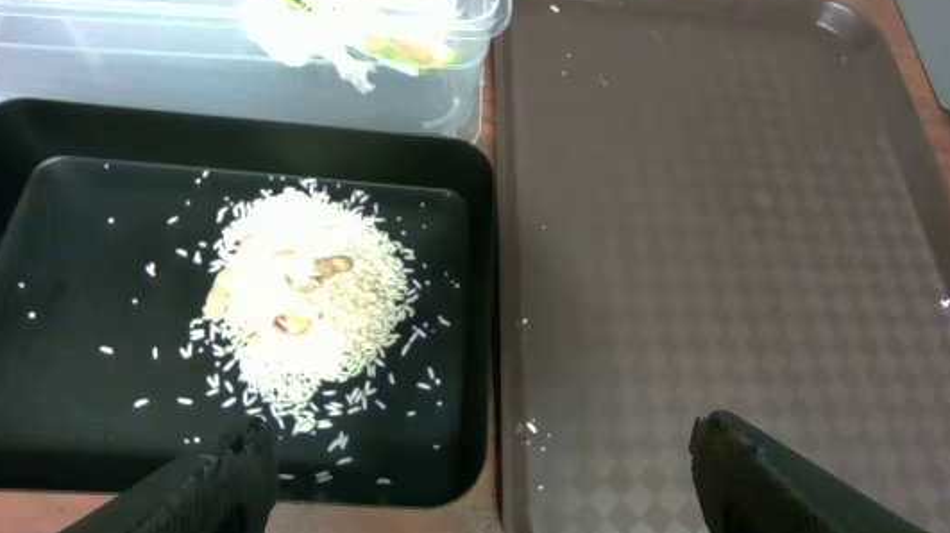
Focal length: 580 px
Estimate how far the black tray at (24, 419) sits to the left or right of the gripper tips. Left by 8.5 inches.
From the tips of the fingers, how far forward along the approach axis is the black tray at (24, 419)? 5.3 inches.
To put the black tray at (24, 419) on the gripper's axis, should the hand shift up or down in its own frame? Down.
